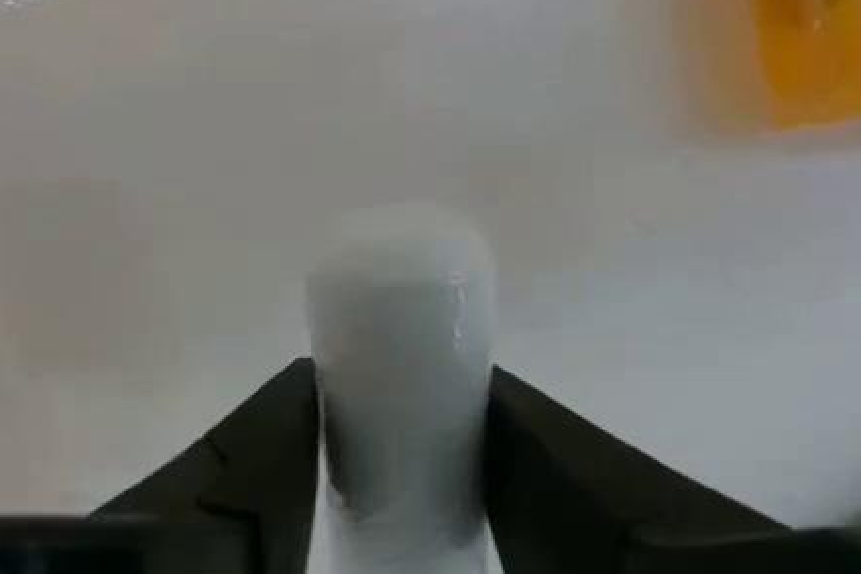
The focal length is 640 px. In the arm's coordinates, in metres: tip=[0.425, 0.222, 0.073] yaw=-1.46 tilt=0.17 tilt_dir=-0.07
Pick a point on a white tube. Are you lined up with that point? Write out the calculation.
White tube: at (400, 358)
Where the gripper would land: (405, 395)
Gap right in the image ≈ -0.003 m
Gap up in the image ≈ 0.011 m
Image right, in the arm's axes = (cos(yaw), sin(yaw)) = (cos(-1.46), sin(-1.46)) = (0.111, -0.994)
Image up, in the arm's axes = (-sin(yaw), cos(yaw)) = (0.994, 0.111)
Move = gap right × image right + gap up × image up = -0.003 × (0.111, -0.994) + 0.011 × (0.994, 0.111) = (0.011, 0.004) m
Goal = tip + move = (0.425, 0.222) + (0.011, 0.004) = (0.436, 0.226) m
Length of the move = √(0.011² + 0.004²) = 0.012 m
Lined up (within 0.02 m)? 0.012 < 0.02, so yes
